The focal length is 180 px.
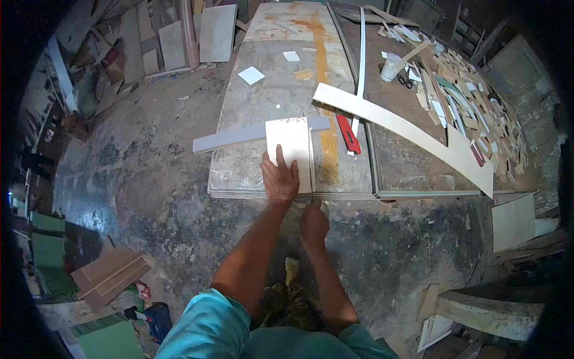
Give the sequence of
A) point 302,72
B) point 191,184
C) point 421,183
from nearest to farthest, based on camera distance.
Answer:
point 421,183 < point 302,72 < point 191,184

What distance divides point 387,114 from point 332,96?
0.169 metres

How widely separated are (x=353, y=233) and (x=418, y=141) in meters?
0.892

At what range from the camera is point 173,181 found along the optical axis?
123.6cm

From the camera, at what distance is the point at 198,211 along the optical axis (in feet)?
3.941

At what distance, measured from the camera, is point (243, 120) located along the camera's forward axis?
49.5 centimetres

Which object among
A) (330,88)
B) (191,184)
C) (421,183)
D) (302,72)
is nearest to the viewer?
(421,183)

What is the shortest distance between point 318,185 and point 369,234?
0.943 m

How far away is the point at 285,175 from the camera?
1.366 ft

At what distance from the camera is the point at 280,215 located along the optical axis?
379 mm

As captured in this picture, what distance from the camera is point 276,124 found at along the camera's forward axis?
0.416 metres

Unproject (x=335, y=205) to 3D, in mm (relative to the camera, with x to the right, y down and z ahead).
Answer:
(296, 134, 1214)

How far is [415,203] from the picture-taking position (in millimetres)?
1234

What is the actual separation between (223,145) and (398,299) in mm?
1545

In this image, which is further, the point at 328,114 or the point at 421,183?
the point at 328,114

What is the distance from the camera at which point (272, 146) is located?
1.385 feet

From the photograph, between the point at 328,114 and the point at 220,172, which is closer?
the point at 220,172

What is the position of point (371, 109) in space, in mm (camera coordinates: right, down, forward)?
(226, -215, 455)

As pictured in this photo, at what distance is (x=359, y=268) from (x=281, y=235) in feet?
1.975

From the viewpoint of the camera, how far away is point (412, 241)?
3.821 feet

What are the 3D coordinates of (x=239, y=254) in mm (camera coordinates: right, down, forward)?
(-77, 103, 253)

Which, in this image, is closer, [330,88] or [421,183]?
[421,183]

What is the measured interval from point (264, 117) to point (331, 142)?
7.96 inches
